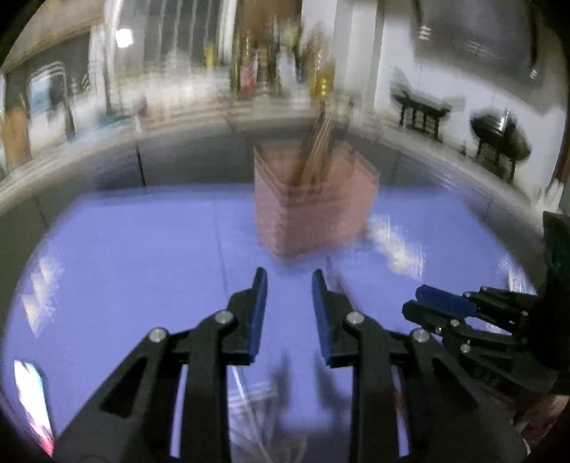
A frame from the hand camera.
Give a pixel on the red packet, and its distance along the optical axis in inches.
Not in view
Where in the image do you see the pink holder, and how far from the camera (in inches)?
[314, 210], 10 in
